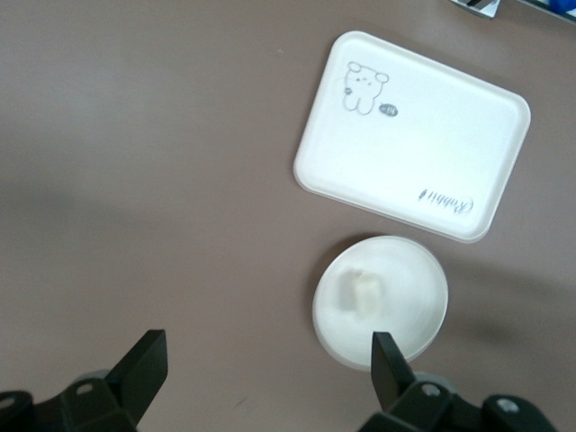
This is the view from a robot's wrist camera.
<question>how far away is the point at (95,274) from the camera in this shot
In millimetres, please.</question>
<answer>473 millimetres</answer>
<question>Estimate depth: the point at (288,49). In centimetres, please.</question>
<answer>45.9 centimetres</answer>
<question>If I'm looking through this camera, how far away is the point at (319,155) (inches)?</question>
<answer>18.9 inches</answer>
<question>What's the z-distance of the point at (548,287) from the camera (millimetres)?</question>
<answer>551 millimetres</answer>
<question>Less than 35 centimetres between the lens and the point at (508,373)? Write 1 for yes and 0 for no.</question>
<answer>0</answer>
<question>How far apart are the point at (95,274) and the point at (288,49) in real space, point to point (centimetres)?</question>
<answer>40.0 centimetres</answer>
